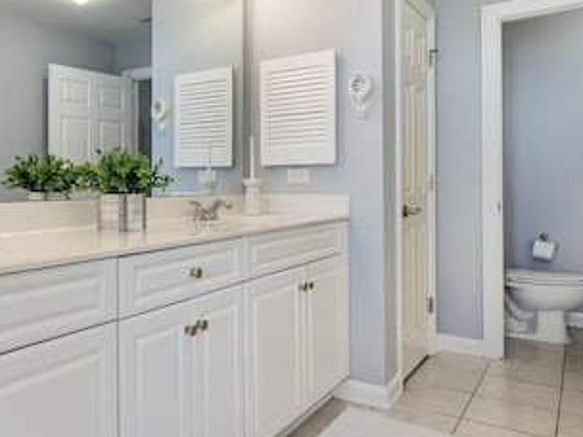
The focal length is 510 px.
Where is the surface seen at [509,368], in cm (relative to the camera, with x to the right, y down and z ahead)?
(114, 82, 330)

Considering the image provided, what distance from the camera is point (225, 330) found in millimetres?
1686

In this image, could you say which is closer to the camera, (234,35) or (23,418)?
(23,418)

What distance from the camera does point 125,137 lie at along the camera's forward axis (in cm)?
206

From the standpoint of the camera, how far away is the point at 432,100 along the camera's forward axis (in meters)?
3.40

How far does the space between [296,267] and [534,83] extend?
289 centimetres

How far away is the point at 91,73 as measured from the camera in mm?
1879

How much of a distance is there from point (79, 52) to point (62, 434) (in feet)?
4.49

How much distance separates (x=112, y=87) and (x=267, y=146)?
983 millimetres

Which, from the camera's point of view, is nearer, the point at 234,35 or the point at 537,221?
the point at 234,35

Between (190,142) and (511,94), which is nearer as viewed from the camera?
(190,142)

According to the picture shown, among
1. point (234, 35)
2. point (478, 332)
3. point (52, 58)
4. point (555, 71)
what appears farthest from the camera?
point (555, 71)

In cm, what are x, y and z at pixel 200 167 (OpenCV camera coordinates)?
(-46, -25, 250)

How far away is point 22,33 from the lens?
157 centimetres

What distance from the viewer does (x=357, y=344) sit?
2662 millimetres

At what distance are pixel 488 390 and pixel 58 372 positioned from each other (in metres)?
2.42

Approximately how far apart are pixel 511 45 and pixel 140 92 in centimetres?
310

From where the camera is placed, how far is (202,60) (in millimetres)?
2487

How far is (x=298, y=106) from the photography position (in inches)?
105

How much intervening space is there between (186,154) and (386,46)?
3.54 feet

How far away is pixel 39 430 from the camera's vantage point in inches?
40.9

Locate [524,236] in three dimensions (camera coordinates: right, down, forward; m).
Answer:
(1.61, 0.11, 4.30)

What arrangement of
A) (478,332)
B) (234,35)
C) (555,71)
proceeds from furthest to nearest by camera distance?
(555,71), (478,332), (234,35)
